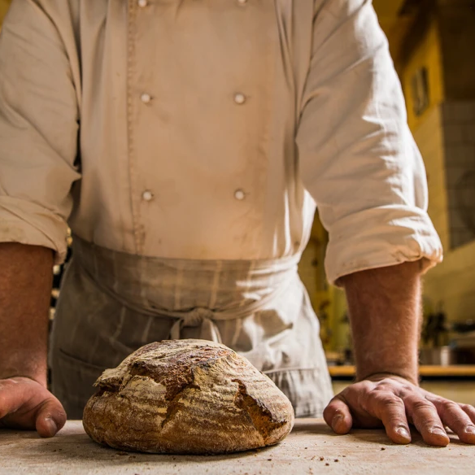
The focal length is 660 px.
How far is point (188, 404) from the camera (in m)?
0.719
